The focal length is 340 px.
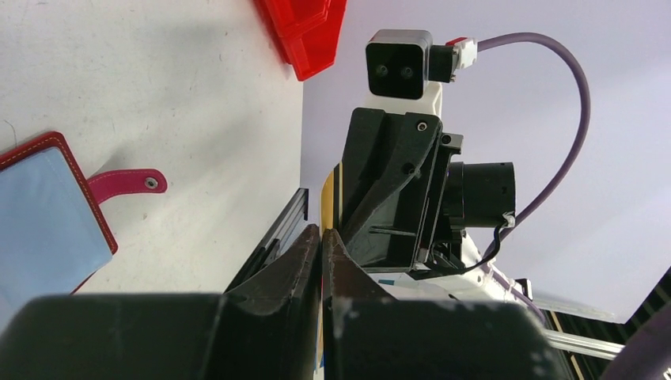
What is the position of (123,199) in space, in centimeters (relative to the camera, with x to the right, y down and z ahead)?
(-17.0, 0.4, 27.5)

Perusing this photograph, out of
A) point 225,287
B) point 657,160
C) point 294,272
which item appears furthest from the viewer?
point 657,160

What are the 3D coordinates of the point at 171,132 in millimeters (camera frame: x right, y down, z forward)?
(-152, -58, 320)

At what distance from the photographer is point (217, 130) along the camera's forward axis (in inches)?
15.80

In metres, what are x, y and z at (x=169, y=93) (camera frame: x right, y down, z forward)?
(-0.148, -0.092, 0.308)

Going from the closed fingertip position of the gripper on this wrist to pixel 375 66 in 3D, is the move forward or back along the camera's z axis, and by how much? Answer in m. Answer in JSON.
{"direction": "forward", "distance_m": 0.094}

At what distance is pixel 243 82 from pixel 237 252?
9.77 inches

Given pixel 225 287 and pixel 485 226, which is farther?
pixel 225 287

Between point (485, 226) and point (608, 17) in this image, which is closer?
point (485, 226)

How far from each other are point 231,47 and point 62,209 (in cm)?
26.3

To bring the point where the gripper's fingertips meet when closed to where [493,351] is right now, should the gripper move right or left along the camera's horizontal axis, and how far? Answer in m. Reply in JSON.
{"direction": "right", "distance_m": 0.019}

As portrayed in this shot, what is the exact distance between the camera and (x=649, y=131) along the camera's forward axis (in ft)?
2.059

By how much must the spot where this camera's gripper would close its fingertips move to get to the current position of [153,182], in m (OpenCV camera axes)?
(-0.133, -0.026, 0.111)

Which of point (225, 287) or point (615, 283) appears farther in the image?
point (615, 283)

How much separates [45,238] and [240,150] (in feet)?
0.918

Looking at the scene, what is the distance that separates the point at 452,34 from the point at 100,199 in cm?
62.1

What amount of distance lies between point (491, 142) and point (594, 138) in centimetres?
18.6

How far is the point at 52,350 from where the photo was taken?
0.097 feet

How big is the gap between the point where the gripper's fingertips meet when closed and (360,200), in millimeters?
58

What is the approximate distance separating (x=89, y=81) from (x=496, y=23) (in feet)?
2.088

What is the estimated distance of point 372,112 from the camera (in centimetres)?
23.1

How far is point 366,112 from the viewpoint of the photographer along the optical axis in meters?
0.233

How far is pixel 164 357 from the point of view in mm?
29

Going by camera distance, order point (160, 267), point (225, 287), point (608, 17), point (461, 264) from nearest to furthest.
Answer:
point (160, 267)
point (461, 264)
point (225, 287)
point (608, 17)

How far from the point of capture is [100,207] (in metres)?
0.252

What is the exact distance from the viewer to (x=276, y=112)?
0.585m

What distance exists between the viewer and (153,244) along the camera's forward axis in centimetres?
31.9
